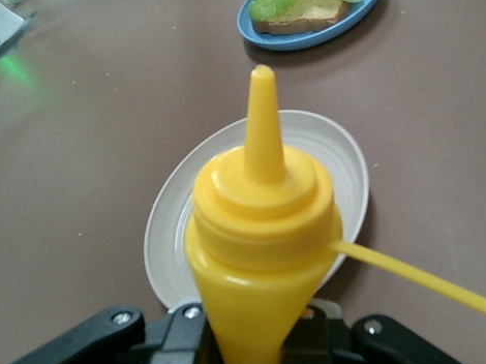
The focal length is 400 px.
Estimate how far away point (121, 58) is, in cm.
65.5
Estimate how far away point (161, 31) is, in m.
0.667
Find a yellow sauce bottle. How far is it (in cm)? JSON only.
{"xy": [265, 222], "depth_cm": 9.4}
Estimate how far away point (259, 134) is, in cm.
9.5
